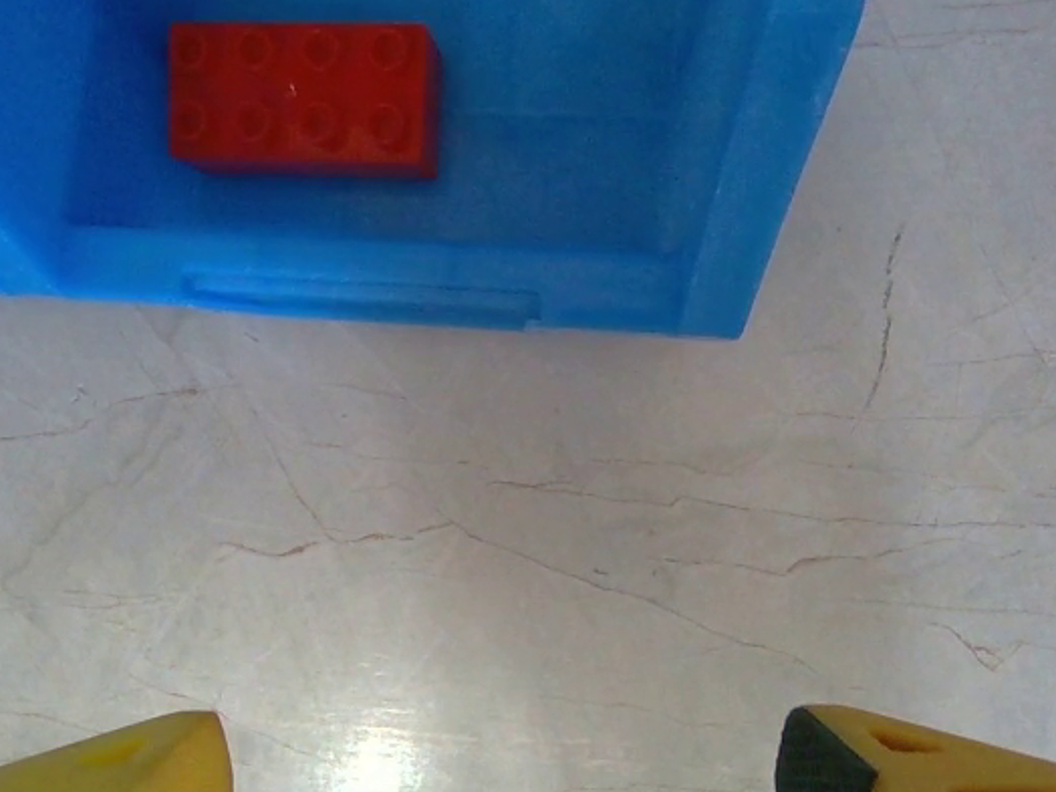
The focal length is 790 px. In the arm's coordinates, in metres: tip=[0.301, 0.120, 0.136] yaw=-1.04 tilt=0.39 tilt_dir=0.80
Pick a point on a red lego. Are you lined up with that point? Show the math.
Red lego: at (315, 99)
Going straight down, the gripper lands at: (553, 547)
Offset right in the picture ~ -0.055 m
Offset up in the picture ~ 0.112 m
Picture right, in the arm's axes = (cos(yaw), sin(yaw)) = (cos(-1.04), sin(-1.04)) = (0.506, -0.862)
Picture up, in the arm's axes = (-sin(yaw), cos(yaw)) = (0.862, 0.506)
Move = offset right * picture right + offset up * picture up = -0.055 * (0.506, -0.862) + 0.112 * (0.862, 0.506) = (0.069, 0.104) m
New position = tip + move = (0.301, 0.120) + (0.069, 0.104) = (0.370, 0.224) m
Distance to move = sqrt(0.069**2 + 0.104**2) = 0.125 m
Lined up (within 0.02 m)? 0.125 >= 0.02, so no
